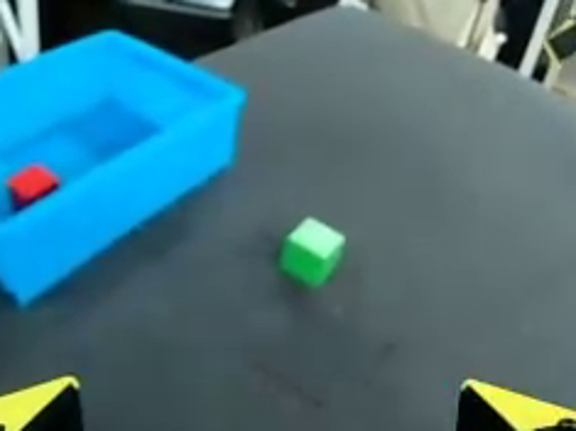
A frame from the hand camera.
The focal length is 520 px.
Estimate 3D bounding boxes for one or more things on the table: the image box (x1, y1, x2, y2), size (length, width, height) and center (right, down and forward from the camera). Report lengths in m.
- green cube: [279, 218, 346, 287], [0.036, 0.028, 0.029], [0.016, 0.028, 0.357] m

